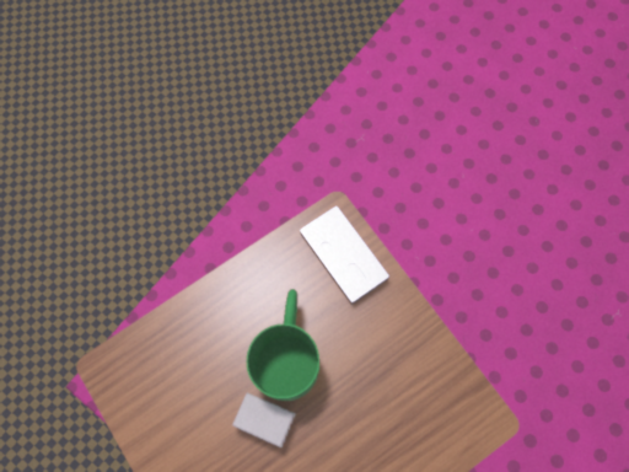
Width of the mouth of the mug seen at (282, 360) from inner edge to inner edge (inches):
2.6in
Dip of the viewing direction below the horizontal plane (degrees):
72°
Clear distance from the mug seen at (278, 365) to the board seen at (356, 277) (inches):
1.9in
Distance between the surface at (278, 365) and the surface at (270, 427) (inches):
2.6in
